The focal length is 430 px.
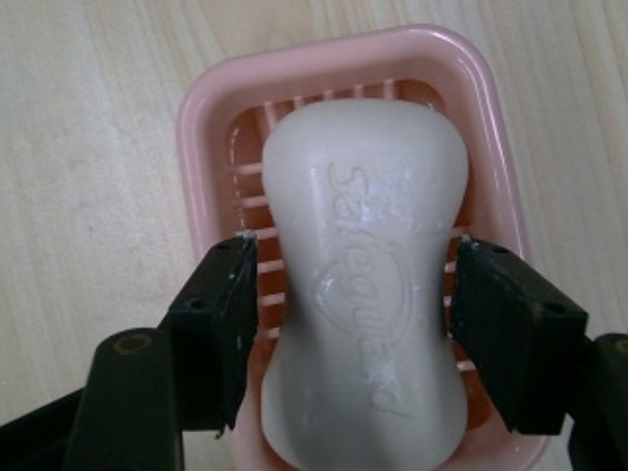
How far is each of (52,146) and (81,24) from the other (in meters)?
0.043

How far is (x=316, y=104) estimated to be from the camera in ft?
0.289

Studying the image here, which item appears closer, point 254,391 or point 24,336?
point 254,391

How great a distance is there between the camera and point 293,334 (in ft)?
0.286

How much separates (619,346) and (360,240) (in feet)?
0.160

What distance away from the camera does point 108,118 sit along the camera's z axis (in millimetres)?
144

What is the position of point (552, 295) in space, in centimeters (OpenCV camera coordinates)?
(3.9, 1.0, 6.9)

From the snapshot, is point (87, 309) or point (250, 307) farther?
point (87, 309)

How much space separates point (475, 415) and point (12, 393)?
0.487ft

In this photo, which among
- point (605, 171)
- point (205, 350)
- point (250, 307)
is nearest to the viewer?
point (205, 350)

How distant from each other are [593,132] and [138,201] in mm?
154

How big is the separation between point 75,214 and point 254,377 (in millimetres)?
92

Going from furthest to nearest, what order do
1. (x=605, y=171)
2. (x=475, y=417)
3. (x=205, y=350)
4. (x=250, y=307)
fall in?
(x=605, y=171), (x=475, y=417), (x=250, y=307), (x=205, y=350)

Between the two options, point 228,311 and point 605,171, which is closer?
point 228,311

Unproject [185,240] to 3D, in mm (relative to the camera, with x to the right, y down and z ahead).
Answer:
(-43, 2, 143)

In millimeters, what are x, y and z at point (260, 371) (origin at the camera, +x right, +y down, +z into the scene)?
(-12, 31, 96)

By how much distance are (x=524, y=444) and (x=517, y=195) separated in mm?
64

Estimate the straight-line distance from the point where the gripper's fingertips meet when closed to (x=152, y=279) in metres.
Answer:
0.071

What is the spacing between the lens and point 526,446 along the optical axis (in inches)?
4.28

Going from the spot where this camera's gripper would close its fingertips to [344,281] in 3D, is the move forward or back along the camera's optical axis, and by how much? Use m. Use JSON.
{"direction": "back", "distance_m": 0.019}

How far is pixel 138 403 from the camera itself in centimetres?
5.2

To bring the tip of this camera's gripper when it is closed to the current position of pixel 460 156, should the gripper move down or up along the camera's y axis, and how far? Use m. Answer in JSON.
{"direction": "up", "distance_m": 0.023}

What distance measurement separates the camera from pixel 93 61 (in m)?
0.145

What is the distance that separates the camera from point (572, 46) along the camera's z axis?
0.141m

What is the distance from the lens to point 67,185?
0.145 m

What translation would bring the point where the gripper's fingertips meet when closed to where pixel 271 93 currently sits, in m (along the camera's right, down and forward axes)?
(-0.020, -0.044, 0.000)

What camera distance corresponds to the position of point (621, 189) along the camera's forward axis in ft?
0.463
